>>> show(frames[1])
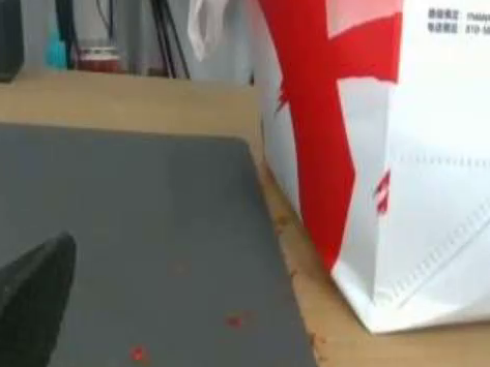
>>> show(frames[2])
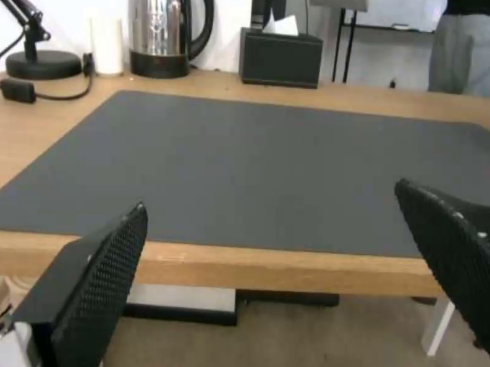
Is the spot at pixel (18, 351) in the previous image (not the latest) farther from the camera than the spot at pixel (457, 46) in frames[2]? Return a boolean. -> False
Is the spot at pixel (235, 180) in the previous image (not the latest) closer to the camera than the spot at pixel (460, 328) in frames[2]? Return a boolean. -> True
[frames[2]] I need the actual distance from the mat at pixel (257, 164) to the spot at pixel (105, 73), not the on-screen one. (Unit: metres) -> 0.489
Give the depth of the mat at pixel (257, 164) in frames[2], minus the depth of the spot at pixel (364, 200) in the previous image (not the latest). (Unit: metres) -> 0.069
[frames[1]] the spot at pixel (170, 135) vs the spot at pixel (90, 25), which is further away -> spot at pixel (90, 25)
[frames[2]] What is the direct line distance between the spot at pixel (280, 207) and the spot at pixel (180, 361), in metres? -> 0.893
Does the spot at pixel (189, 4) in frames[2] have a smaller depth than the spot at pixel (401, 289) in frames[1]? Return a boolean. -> False
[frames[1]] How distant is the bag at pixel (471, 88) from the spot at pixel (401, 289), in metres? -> 0.104
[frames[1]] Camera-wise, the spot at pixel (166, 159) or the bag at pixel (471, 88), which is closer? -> bag at pixel (471, 88)
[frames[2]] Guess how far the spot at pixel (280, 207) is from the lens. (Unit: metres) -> 0.330
